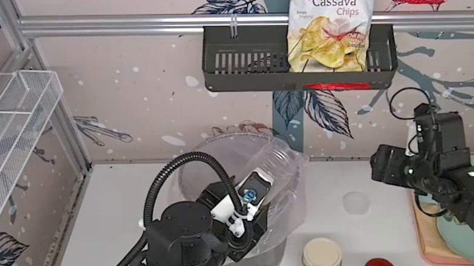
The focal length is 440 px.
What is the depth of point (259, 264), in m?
0.949
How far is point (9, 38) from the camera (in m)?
0.955
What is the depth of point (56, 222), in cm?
116.5
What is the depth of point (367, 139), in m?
1.241
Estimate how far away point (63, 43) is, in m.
1.025
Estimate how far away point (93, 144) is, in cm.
124.2
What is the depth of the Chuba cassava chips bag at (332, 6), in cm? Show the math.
True size ≈ 16.9 cm
Endpoints: (290, 6), (374, 6)
Size in pixels = 374 − 290 = 84 px
Depth = focal length × true size ÷ size in pixels = 440 × 16.9 ÷ 84 = 88.5 cm
